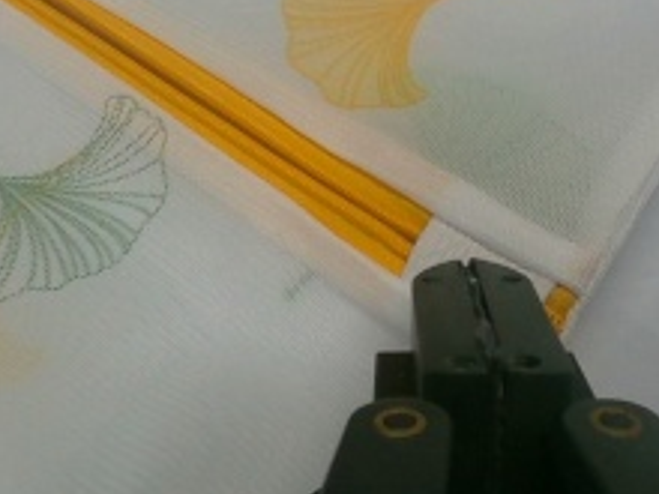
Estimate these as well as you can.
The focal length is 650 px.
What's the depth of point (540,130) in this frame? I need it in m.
0.122 m.

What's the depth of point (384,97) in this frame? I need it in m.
0.135 m.

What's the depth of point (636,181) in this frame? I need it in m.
0.112 m.

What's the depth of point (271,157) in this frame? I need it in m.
0.129 m.

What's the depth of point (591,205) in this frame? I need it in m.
0.109 m.

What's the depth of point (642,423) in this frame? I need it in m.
0.062 m.

